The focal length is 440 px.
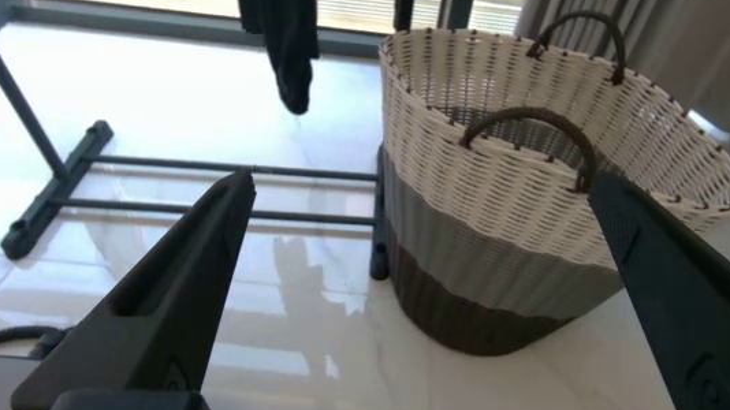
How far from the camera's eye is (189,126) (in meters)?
1.59

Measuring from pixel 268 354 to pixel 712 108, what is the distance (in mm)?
2367

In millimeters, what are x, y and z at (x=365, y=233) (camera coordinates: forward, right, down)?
(1283, 3, 80)

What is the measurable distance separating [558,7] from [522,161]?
1.46m

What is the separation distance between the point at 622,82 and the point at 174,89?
5.023 feet

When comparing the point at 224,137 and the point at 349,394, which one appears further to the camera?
the point at 224,137

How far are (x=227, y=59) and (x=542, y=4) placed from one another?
1.32 m

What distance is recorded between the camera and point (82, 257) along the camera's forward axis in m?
1.20

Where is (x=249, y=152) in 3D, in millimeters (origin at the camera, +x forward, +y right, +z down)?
(1521, -392, -180)

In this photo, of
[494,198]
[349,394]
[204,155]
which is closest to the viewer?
[494,198]

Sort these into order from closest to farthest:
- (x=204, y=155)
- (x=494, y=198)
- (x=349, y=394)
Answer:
1. (x=494, y=198)
2. (x=349, y=394)
3. (x=204, y=155)

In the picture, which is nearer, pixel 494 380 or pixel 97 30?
pixel 494 380

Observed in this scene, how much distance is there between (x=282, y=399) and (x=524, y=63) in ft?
2.98

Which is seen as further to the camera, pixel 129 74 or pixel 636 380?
pixel 129 74

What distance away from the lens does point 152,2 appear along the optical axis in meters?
2.08

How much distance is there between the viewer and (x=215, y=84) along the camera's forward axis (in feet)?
5.77

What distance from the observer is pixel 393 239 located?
0.99 meters

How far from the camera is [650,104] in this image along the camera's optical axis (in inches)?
33.25

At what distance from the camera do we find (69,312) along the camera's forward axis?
108.2 centimetres

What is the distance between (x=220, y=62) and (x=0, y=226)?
97.3cm

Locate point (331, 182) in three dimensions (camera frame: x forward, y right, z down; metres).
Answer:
(1.428, -0.107, -0.074)

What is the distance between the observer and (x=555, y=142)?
1.04 metres

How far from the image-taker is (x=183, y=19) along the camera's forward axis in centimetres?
196.4
